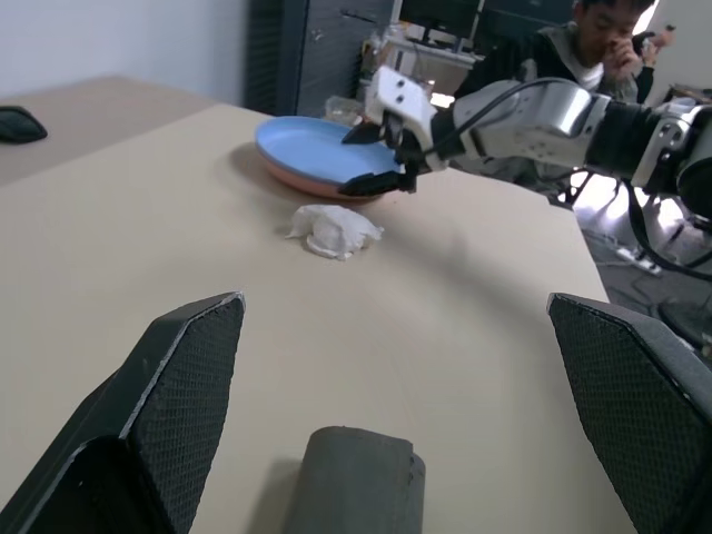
Q1. So how far away from us is the surface at (413,223) in this picture, in millimeters?
A1. 504 mm, roughly.

Q2. Find the depth of the salmon pink plate. Give it in millimeters.
A2. I'd estimate 482 mm.

Q3. Compute the depth of the surface at (447,316) in camera coordinates. Give it in millimeters.
A3. Its depth is about 373 mm.

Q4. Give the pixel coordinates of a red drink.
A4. I don't see any red drink in this image.

